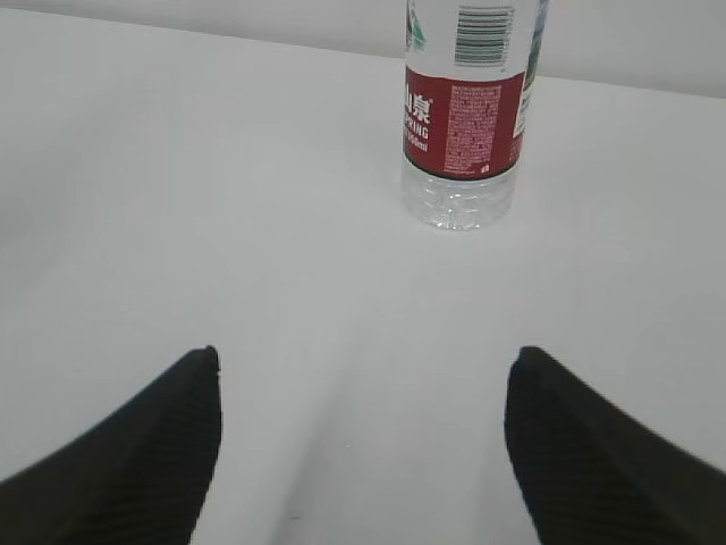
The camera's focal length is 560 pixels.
Compute the norm of the vector from pixel (121, 161) to pixel (479, 249). Answer in cm. Reply in plain English.
Approximately 23.8 cm.

Say the depth of pixel (479, 249). Answer in cm. Reply in plain English.
Looks like 30.0 cm.

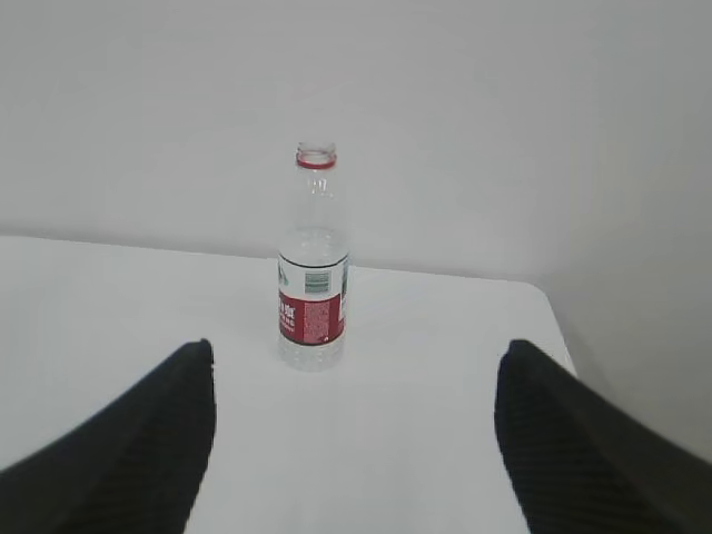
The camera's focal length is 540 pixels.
Compute the norm of the vector from pixel (139, 194) to pixel (177, 326). Answer in cm. Reply in plain English.
Approximately 19.5 cm.

Say the depth of pixel (177, 326). Answer in cm. Reply in plain English.
Looks like 56.2 cm.

